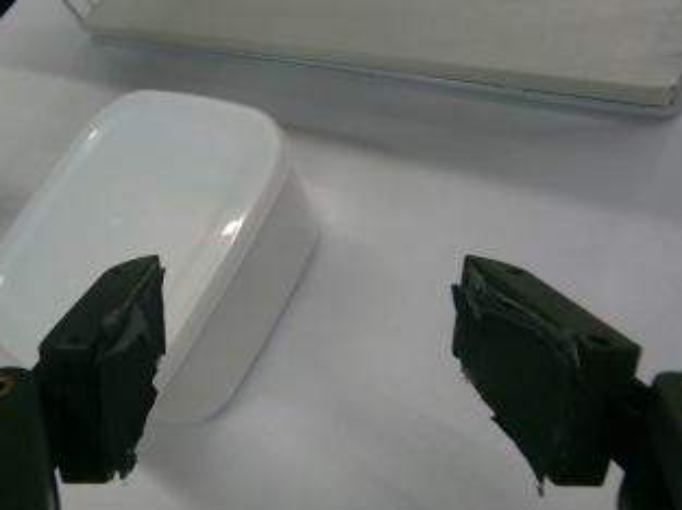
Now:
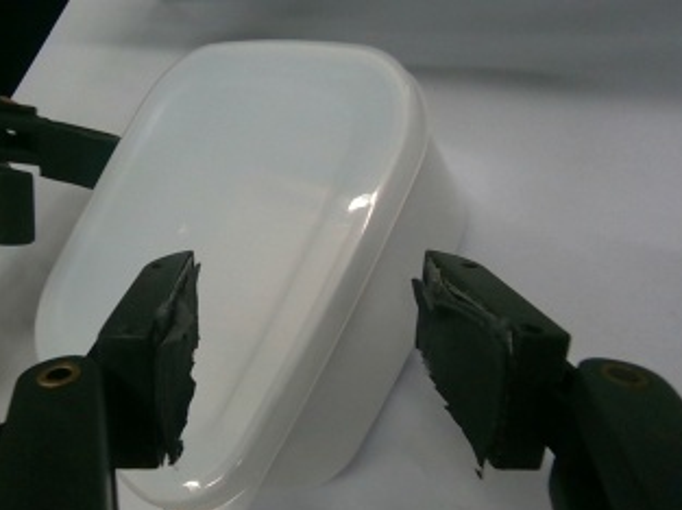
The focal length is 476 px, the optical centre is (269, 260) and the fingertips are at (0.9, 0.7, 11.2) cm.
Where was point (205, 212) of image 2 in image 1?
[130, 214]
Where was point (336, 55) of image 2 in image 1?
[231, 112]
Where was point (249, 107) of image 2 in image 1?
[167, 142]
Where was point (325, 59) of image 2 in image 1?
[223, 114]
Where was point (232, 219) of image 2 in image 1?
[150, 220]
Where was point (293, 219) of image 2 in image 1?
[192, 222]
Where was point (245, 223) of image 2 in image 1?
[159, 223]
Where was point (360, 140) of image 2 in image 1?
[241, 173]
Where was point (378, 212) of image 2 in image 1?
[247, 221]
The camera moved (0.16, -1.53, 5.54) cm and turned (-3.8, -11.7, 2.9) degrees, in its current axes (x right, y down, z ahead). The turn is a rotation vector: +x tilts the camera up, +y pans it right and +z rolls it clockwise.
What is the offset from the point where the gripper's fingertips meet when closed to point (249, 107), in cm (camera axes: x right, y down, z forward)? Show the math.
Match in image 1: (167, 142)
Lens distortion: small
Without the rotation = (167, 142) rotated by (3.8, 11.7, -2.9) degrees = (258, 114)
Disparity in x = 258 − 249 = 9 px, too small to triangulate
Depth by eye ≈ 13.9 cm
Right of the camera = (x − centre x) × depth ÷ focal length = (249 − 269) × 13.9 ÷ 476 = -0.6 cm
Down from the camera = (y − centre y) × depth ÷ focal length = (107 − 260) × 13.9 ÷ 476 = -4.5 cm
From the fingertips = (right, down, depth) − fingertips = (-0.6, -4.5, 13.9) − (0.9, 0.7, 11.2) = (-1.5, -5.2, 2.7) cm
If I closed now, would that point be between the fingertips? no
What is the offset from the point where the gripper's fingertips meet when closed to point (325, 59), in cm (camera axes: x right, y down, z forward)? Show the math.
Match in image 1: (223, 114)
Lens distortion: small
Without the rotation = (223, 114) rotated by (3.8, 11.7, -2.9) degrees = (312, 79)
Disparity in y = 79 − 59 = 20 px
Pixels from centre = 79 − 260 = -181 px
Depth = (focal length × move down − pixels from centre × move ahead) ÷ disparity = (476 × (-1.53) − (-181) × 5.54) ÷ 20 = (-728.28 − (-1002.74)) ÷ 20 = 274.46 ÷ 20 = 13.7 cm
Right of the camera = (x − centre x) × depth ÷ focal length = (325 − 269) × 13.7 ÷ 476 = 1.6 cm
Down from the camera = (y − centre y) × depth ÷ focal length = (59 − 260) × 13.7 ÷ 476 = -5.8 cm
From the fingertips = (right, down, depth) − fingertips = (1.6, -5.8, 13.7) − (0.9, 0.7, 11.2) = (0.7, -6.5, 2.5) cm
If I closed now, would that point be between the fingertips? no
